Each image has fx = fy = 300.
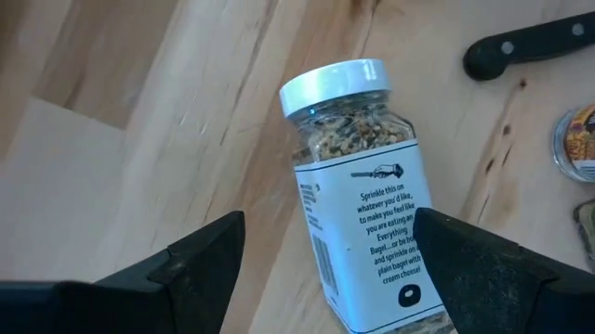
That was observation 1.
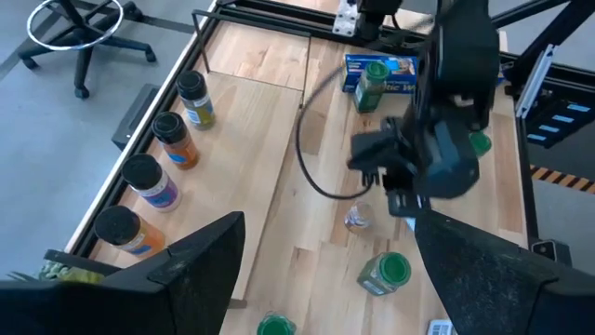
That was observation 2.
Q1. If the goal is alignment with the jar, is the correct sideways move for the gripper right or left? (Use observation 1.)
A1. right

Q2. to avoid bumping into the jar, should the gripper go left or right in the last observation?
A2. right

